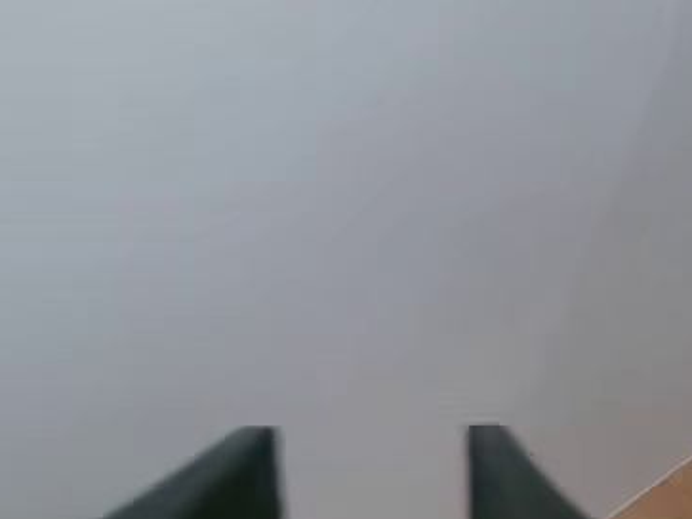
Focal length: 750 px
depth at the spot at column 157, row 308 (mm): 525
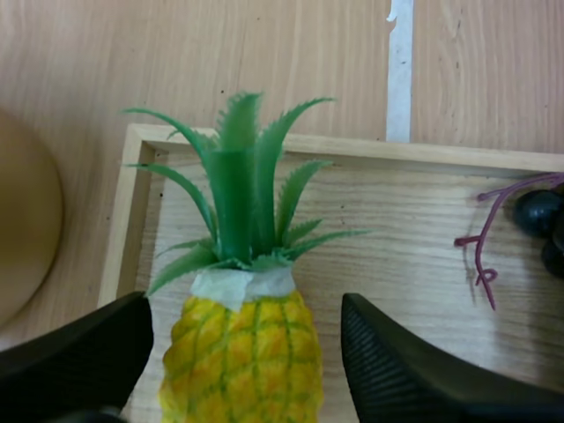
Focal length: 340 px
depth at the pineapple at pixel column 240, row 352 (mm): 103
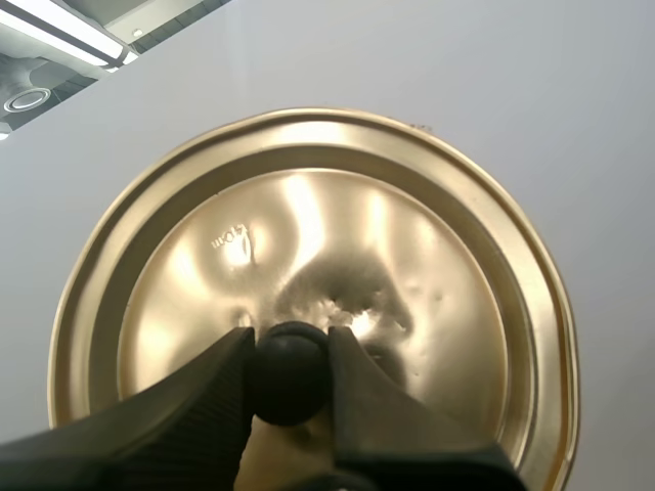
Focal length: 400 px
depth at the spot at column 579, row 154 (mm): 319
